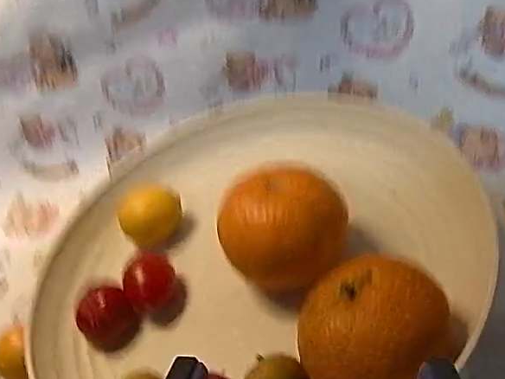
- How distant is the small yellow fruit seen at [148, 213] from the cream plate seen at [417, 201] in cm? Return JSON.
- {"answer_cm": 12.0}
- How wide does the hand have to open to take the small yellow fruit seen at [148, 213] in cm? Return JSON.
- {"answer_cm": 3.0}
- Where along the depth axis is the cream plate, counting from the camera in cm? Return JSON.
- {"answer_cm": 22.0}
